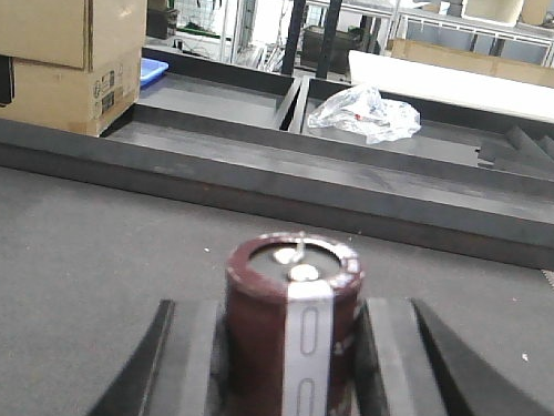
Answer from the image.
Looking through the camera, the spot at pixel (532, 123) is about 1.72 m away.
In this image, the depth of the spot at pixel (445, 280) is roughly 0.74 m.
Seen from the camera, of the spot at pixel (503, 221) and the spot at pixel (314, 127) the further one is the spot at pixel (314, 127).
